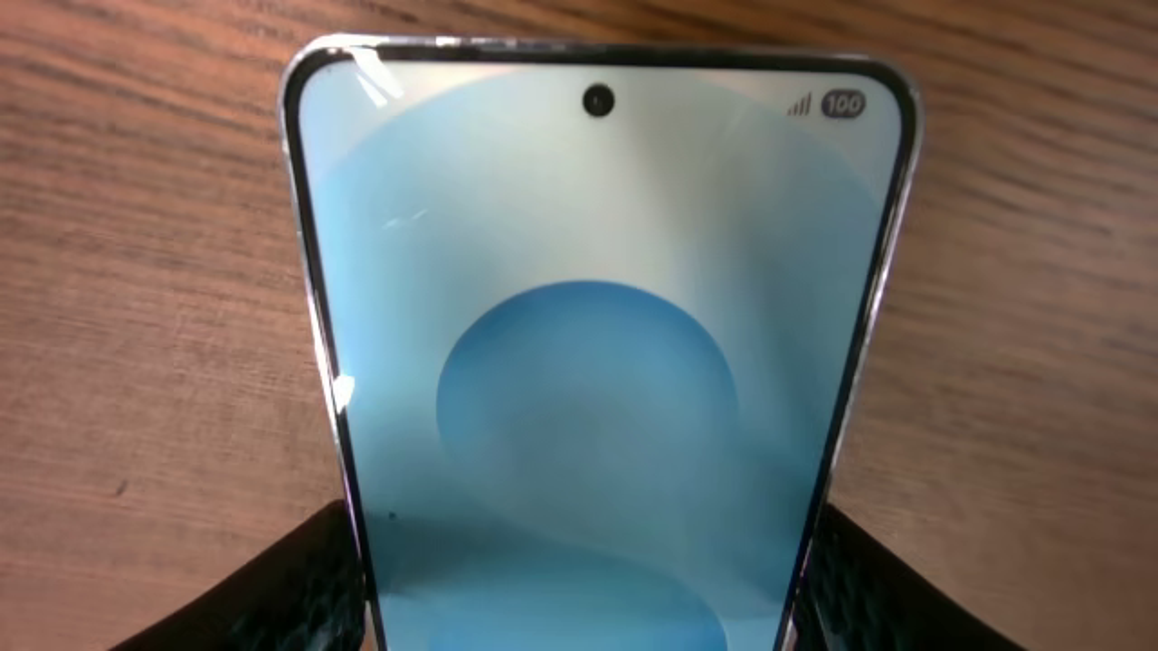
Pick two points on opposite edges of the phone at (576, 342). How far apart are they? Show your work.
Actual size ≈ 7.4 cm
Endpoints: (315, 342), (865, 342)
Size in pixels = 865 - 315 = 550 px
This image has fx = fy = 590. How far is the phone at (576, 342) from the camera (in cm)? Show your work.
Distance = focal length · actual size / size in pixels = 590 · 7.4 / 550 = 7.9 cm
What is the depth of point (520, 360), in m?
0.079
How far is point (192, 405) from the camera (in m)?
0.094
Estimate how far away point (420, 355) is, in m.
0.078
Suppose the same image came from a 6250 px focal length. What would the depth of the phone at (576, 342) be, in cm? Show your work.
Distance = focal length · actual size / size in pixels = 6250 · 7.4 / 550 = 84.1 cm
